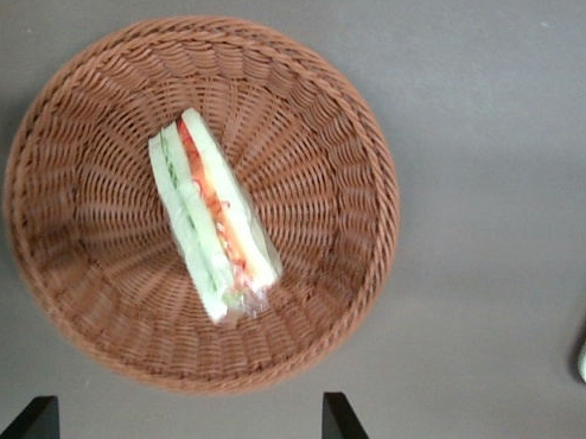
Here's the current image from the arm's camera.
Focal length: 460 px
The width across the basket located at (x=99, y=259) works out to 29.1 cm.
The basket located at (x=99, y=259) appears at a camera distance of 39.8 cm.
